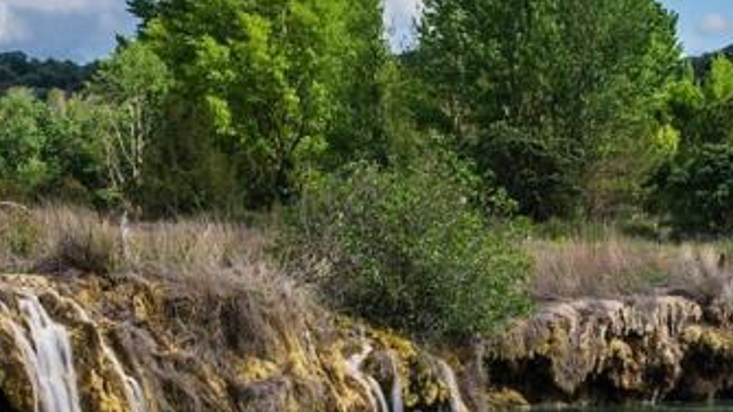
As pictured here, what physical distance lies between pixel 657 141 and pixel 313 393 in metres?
56.7

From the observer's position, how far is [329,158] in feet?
219

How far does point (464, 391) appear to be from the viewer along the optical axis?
32310 millimetres

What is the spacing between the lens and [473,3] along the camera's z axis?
238ft

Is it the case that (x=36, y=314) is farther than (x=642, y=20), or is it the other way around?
(x=642, y=20)

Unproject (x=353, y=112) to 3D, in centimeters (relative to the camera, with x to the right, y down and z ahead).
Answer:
(-45, -320, 6536)

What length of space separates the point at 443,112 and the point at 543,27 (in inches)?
195

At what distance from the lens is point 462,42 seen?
71.9 meters

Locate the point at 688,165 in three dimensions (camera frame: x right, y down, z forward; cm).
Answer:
(1224, -154, 7234)

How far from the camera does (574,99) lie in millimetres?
70480

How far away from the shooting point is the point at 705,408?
141 ft

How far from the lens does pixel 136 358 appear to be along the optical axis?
23.2 meters

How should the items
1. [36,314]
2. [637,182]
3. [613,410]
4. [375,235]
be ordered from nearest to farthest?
[36,314]
[375,235]
[613,410]
[637,182]

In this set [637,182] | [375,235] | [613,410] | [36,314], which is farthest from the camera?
[637,182]

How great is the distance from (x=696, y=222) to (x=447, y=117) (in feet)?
33.3

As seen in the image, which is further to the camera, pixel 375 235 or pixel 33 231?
pixel 375 235

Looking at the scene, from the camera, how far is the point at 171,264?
2544 cm

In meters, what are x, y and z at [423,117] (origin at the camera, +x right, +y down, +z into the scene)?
(2.15, -3.35, 71.82)

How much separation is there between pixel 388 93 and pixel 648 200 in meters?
14.8

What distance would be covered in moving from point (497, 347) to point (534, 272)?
11.6ft

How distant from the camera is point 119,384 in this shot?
22.8 meters

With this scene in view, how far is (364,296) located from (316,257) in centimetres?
104

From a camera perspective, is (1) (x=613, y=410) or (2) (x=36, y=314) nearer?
(2) (x=36, y=314)
